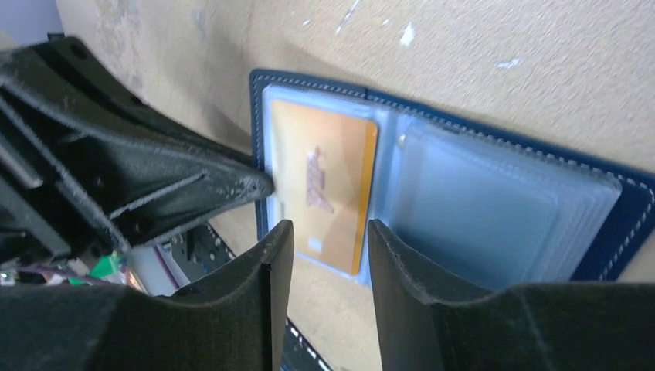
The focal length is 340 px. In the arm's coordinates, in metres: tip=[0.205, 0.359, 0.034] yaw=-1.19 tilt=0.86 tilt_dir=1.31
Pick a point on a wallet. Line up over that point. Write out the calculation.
Wallet: pixel (519, 210)
Going straight down, the gripper lands at: (349, 214)
Offset right in the picture ~ 0.069 m
Offset up in the picture ~ 0.025 m
Picture right, in the arm's axes = (cos(yaw), sin(yaw)) = (cos(-1.19), sin(-1.19)) = (0.372, -0.928)
Picture up, in the arm's axes = (-sin(yaw), cos(yaw)) = (0.928, 0.372)
Move = offset right * picture right + offset up * picture up = 0.069 * (0.372, -0.928) + 0.025 * (0.928, 0.372) = (0.049, -0.055) m
Goal = tip + move = (0.205, 0.359) + (0.049, -0.055) = (0.254, 0.304) m
Distance to move = sqrt(0.049**2 + (-0.055)**2) = 0.074 m
Lined up before moving (within 0.02 m)? 0.074 >= 0.02, so no
